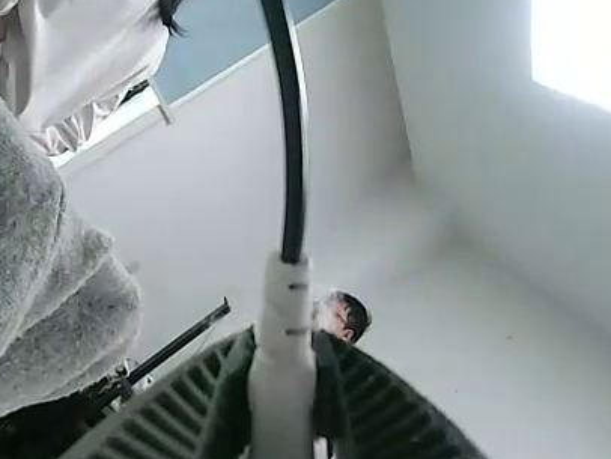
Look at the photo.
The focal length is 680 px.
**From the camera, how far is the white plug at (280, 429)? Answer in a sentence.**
The estimated depth of the white plug at (280, 429) from the camera is 0.12 m.

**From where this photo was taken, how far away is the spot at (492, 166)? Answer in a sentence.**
As far as I can tell, the spot at (492, 166) is 3.33 m from the camera.

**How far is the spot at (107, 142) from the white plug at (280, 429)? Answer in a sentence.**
Measured point to point, the spot at (107, 142) and the white plug at (280, 429) are 3.12 m apart.

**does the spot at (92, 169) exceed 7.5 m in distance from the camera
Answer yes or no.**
no

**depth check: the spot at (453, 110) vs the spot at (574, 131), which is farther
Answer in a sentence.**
Checking the spot at (453, 110) against the spot at (574, 131), the farther from the camera turns out to be the spot at (453, 110).

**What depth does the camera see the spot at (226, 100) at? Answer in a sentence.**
The distance from the camera to the spot at (226, 100) is 3.28 m.

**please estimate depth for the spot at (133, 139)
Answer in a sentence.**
As far as I can tell, the spot at (133, 139) is 3.13 m from the camera.

